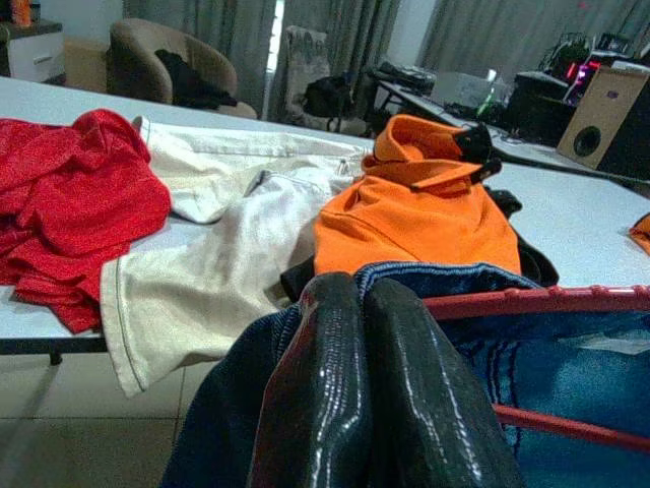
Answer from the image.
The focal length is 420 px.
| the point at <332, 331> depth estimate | 68 mm |
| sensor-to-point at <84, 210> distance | 377 mm |
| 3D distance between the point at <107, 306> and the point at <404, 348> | 302 mm |
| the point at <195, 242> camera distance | 426 mm |
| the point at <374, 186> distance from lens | 429 mm |
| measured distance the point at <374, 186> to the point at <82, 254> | 279 mm |
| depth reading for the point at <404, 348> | 65 mm |
